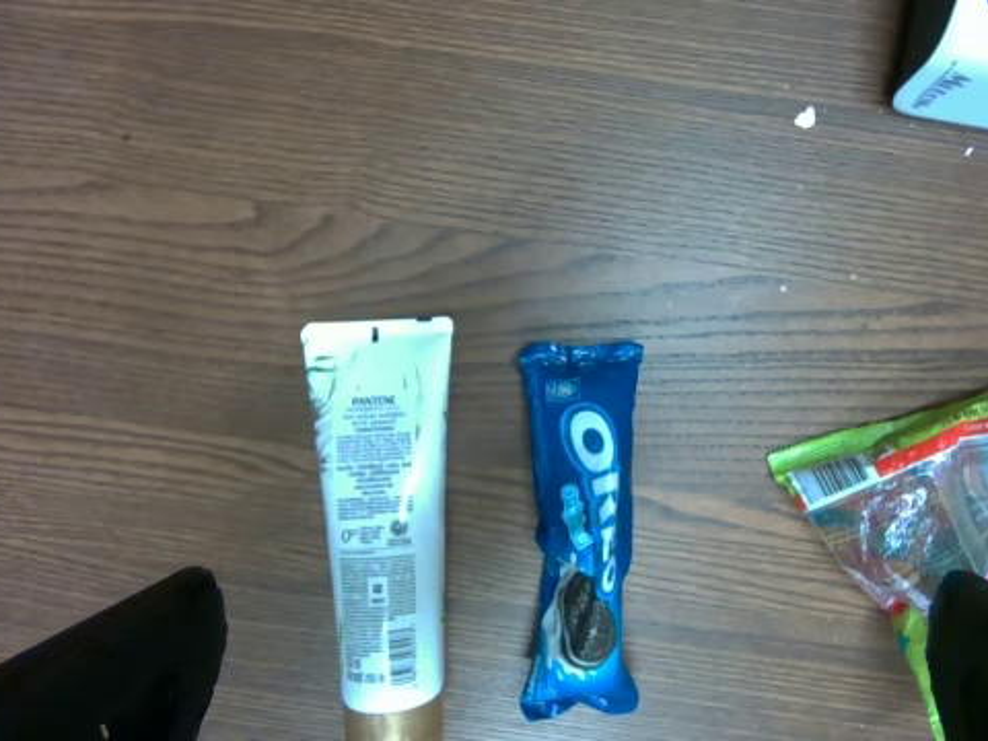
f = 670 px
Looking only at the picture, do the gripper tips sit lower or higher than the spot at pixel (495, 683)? The gripper tips are higher in the picture.
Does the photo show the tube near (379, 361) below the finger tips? No.
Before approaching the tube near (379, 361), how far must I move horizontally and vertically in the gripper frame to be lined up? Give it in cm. To center the tube near (379, 361) on the tool axis, the gripper moves 9.5 centimeters to the left and 7.1 centimeters down.
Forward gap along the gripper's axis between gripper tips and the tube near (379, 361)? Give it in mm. 235 millimeters or so.
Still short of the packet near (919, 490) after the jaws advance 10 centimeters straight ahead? Yes.
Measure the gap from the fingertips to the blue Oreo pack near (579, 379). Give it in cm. My estimate: 23.5 centimeters.
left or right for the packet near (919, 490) Right!
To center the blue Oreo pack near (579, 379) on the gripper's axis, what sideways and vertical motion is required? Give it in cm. You'd move 0.5 centimeters to the right and 7.5 centimeters down.
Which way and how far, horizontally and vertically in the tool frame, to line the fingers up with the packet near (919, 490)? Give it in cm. To line the gripper up with the packet near (919, 490) in its own frame, it should move 18.2 centimeters to the right and 13.4 centimeters down.
